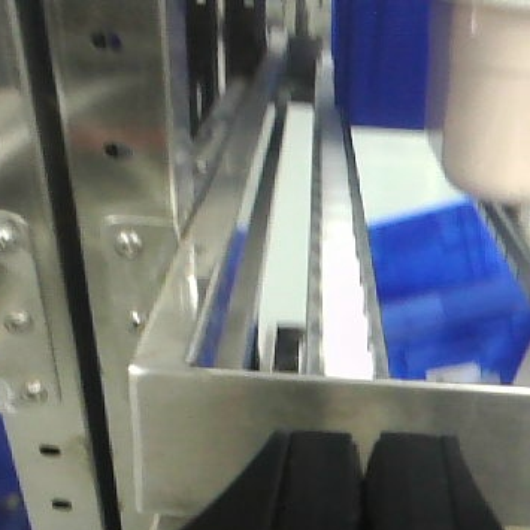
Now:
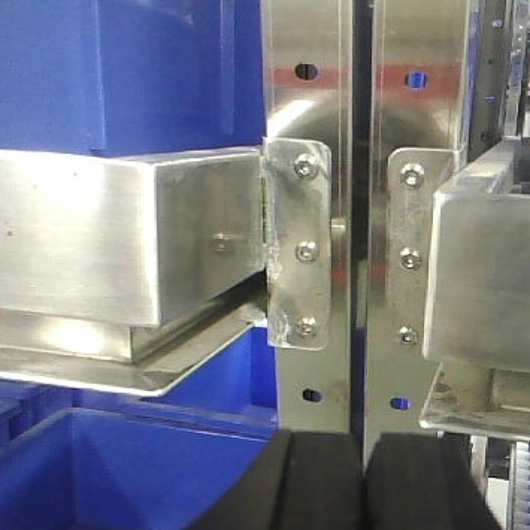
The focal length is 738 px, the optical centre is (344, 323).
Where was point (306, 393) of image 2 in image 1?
[44, 449]
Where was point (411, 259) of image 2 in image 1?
[139, 325]
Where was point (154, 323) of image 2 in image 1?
out of view
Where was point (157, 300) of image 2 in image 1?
out of view
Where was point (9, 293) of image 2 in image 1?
out of view
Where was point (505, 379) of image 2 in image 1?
hidden
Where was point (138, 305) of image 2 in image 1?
out of view
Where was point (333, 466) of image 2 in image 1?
on the gripper
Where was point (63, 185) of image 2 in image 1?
out of view
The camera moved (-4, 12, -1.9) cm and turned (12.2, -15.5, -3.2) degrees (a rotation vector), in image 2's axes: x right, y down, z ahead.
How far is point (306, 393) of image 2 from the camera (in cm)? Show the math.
In image 1: (44, 449)
Lens distortion: small
Corrected for the turn = (44, 449) rotated by (-12.2, 15.5, 3.2) degrees = (238, 593)
Parallax in y = 593 - 393 = 200 px
Pixels from centre = 593 - 323 = 270 px
Depth = (focal length * move down - pixels from centre * move ahead) / parallax = (738 * 12 - 270 * (-1.9)) / 200 = (8856 - (-513)) / 200 = 9369 / 200 = 46.8 cm
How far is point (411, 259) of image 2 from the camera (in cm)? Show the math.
In image 1: (139, 325)
Lens distortion: small
Corrected for the turn = (139, 325) rotated by (-12.2, 15.5, 3.2) degrees = (338, 477)
Parallax in y = 477 - 259 = 218 px
Pixels from centre = 477 - 323 = 154 px
Depth = (focal length * move down - pixels from centre * move ahead) / parallax = (738 * 12 - 154 * (-1.9)) / 218 = (8856 - (-292.6)) / 218 = 9148.6 / 218 = 42.0 cm
